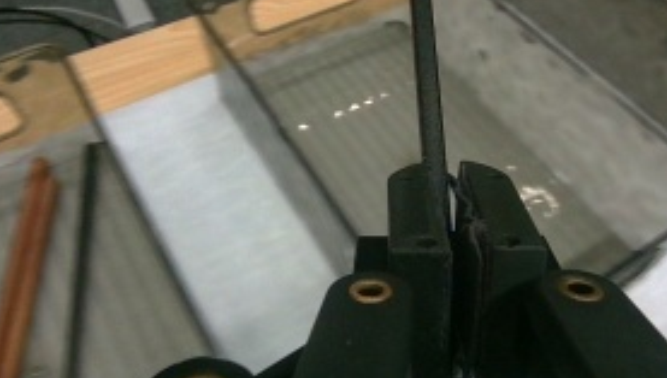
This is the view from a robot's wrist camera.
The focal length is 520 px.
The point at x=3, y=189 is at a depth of 32.7 cm.
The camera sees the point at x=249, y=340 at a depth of 26.7 cm.
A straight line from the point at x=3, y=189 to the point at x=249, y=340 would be 17.8 cm long.
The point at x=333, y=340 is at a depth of 6.3 cm.
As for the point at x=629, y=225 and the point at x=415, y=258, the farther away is the point at x=629, y=225.
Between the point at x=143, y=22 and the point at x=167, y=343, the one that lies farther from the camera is the point at x=143, y=22.
